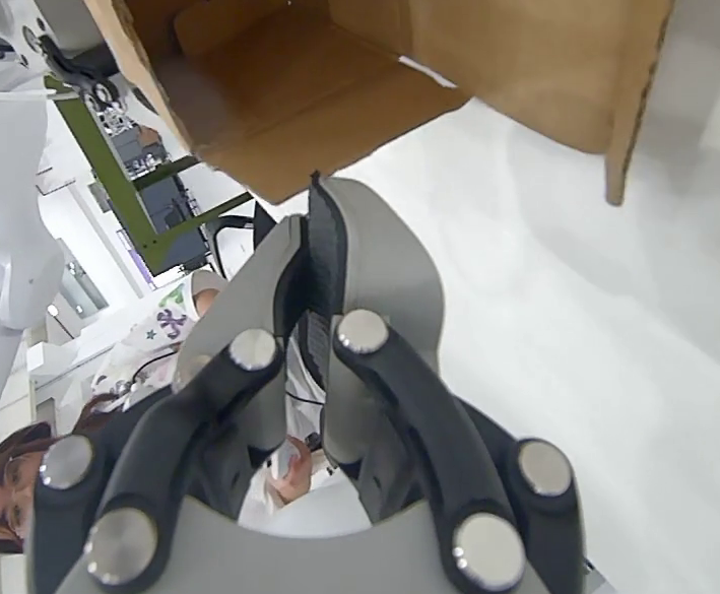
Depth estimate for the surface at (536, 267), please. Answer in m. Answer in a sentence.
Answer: The distance between the lens and the surface at (536, 267) is 0.160 metres.
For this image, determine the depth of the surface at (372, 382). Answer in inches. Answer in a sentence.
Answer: The camera sees the surface at (372, 382) at a depth of 3.1 inches.
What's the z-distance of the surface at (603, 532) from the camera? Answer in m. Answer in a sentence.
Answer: From where the picture was taken, the surface at (603, 532) is about 0.242 metres away.
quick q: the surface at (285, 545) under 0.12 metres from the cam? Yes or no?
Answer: Yes
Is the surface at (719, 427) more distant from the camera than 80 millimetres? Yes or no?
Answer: Yes
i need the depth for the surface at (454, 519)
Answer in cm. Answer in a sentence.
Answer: The camera is separated from the surface at (454, 519) by 6.5 centimetres.
